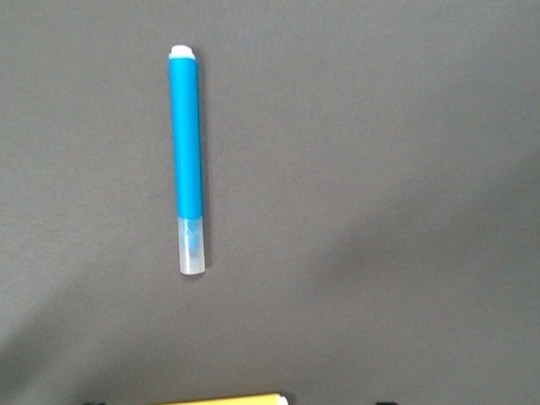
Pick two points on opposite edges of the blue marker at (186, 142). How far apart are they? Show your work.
Physical size: about 13.4 cm
Endpoints: (182, 45), (192, 273)
Size in the image = sqrt((192 - 182)^2 + (273 - 45)^2) = 228 px
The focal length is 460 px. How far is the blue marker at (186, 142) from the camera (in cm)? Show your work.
Depth = focal length * physical size / size in the image = 460 * 13.4 / 228 = 27.0 cm
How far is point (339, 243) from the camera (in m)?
0.290
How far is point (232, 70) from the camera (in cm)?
27.0
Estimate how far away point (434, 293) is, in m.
0.295
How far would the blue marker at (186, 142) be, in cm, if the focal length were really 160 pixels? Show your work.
Depth = focal length * physical size / size in the image = 160 * 13.4 / 228 = 9.4 cm
